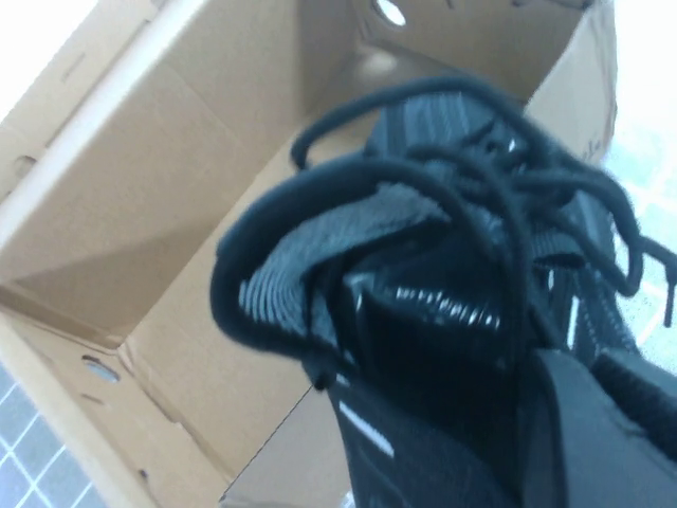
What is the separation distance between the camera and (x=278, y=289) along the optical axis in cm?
13.0

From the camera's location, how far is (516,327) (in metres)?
0.13

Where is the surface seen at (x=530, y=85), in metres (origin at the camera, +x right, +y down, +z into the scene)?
(0.118, -0.110, 0.390)

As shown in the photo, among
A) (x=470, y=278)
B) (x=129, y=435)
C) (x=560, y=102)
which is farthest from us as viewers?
(x=129, y=435)

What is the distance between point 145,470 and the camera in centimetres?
32.8

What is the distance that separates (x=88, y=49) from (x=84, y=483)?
34.9cm

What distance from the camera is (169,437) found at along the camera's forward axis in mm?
401

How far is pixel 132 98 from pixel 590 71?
25.2 cm

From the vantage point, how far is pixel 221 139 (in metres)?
0.44

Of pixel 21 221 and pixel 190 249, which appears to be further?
pixel 190 249

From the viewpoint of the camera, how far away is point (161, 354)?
463 millimetres

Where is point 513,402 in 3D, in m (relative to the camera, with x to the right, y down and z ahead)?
(0.034, 0.026, 0.124)

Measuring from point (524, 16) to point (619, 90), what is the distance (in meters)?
0.11

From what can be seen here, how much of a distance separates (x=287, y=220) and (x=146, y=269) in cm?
35.4

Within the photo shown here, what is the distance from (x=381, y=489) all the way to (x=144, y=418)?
0.30m

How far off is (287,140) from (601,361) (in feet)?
1.32

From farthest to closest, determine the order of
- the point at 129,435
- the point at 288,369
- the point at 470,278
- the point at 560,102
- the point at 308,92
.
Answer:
the point at 308,92 → the point at 288,369 → the point at 129,435 → the point at 560,102 → the point at 470,278

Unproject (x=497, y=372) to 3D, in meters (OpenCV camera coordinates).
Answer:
(0.032, 0.020, 0.126)

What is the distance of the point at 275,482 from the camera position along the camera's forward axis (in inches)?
11.98

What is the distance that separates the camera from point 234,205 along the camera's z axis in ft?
1.58

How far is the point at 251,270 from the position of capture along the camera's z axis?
5.01 inches

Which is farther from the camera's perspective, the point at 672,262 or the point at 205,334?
the point at 205,334

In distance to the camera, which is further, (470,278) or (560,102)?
(560,102)
